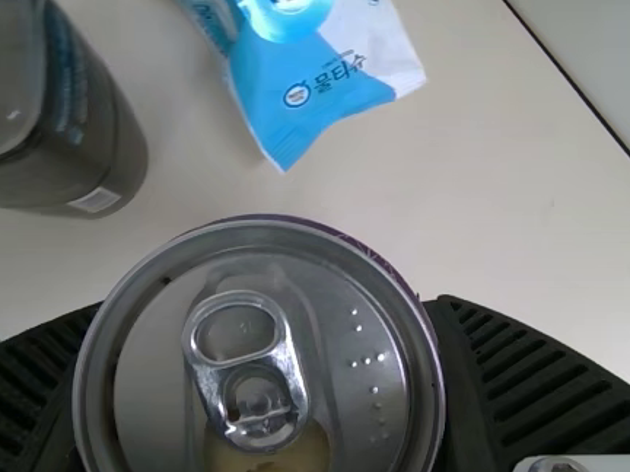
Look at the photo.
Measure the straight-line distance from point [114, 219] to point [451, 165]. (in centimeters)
17.0 cm.
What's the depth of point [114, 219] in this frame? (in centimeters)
28.5 cm.
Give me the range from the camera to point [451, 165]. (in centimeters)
29.2 cm.
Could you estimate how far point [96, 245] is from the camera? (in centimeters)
28.4 cm.
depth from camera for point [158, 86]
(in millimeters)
294 mm.
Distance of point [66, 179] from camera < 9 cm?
No.
